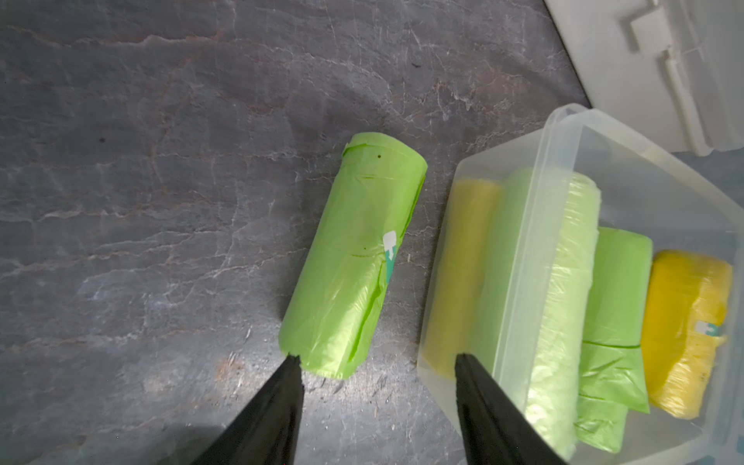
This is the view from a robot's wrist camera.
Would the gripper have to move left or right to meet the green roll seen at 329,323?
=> left
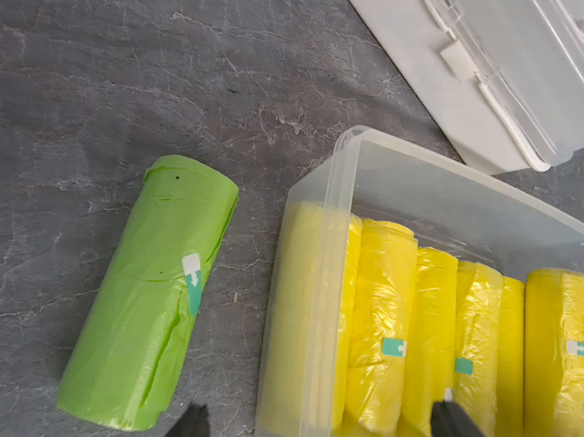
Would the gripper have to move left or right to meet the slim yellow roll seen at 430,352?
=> right
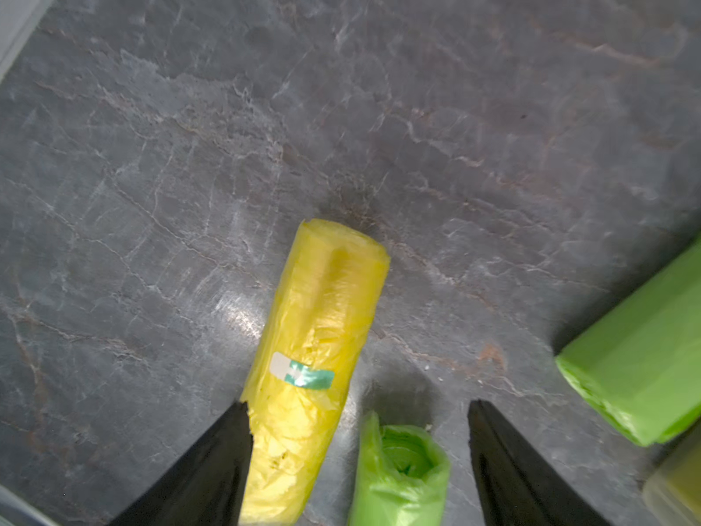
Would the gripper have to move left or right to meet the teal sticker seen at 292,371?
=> left
